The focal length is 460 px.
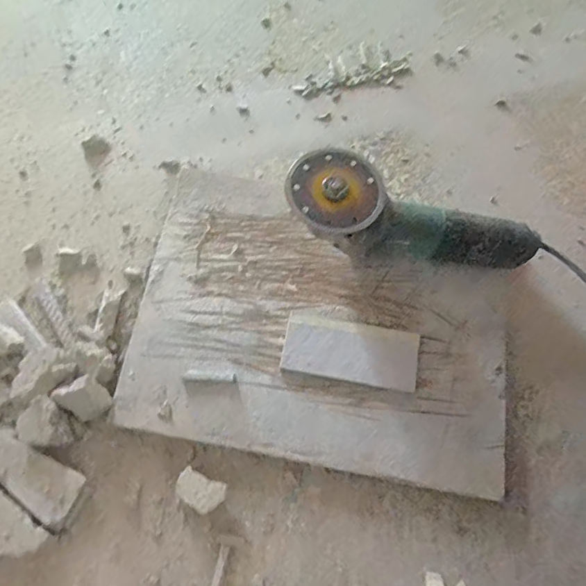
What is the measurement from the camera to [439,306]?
0.54 meters

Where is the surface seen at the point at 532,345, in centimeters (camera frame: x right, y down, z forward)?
(28.0, 6.1, 53.7)

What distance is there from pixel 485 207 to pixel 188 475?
507mm

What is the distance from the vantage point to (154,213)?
604 mm

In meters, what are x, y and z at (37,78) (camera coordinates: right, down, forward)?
(-0.382, -0.320, 0.688)

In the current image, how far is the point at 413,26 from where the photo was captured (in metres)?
0.74

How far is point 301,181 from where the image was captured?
0.49 metres

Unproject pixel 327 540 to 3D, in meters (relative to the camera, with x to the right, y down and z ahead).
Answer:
(0.035, 0.255, 0.474)

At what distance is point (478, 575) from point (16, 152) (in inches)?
30.32

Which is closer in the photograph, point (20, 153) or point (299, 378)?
point (299, 378)

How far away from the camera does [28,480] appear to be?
1.558 ft

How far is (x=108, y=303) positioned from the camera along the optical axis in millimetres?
546

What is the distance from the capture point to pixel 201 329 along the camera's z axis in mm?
528

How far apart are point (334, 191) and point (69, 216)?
0.36 meters

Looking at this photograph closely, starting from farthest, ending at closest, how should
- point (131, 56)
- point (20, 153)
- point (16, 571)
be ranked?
point (131, 56)
point (20, 153)
point (16, 571)

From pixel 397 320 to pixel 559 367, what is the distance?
0.19 meters

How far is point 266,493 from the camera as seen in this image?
487 millimetres

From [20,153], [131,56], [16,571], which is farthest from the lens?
[131,56]

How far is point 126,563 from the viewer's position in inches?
18.21

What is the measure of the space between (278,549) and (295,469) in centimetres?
7.9

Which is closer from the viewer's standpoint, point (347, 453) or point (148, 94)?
point (347, 453)

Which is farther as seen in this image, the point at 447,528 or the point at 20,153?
the point at 20,153

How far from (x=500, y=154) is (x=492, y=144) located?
0.059 ft
